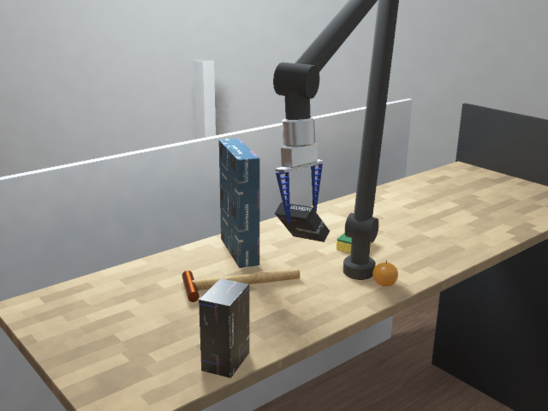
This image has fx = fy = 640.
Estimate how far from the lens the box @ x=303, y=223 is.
1.21 m
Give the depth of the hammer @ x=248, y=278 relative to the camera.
1.53 m
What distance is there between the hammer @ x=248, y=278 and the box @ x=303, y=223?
0.37 m
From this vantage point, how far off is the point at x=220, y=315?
1.16 m
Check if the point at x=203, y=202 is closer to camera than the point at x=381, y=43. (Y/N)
N
